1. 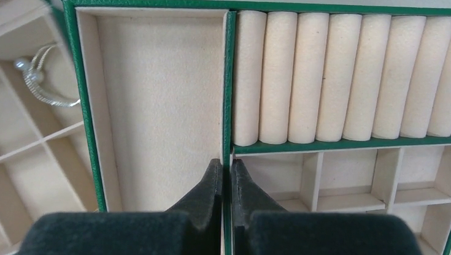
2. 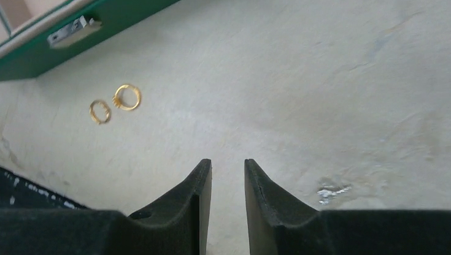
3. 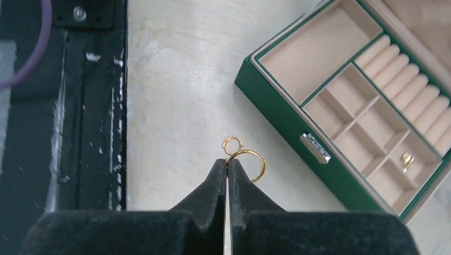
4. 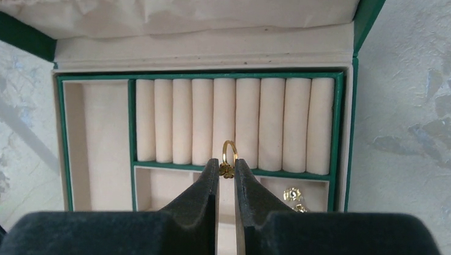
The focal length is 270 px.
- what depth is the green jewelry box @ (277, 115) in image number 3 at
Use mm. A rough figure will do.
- 290 mm
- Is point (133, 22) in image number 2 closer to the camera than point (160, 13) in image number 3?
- yes
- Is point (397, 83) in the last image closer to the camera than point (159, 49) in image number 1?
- no
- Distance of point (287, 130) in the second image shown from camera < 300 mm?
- yes
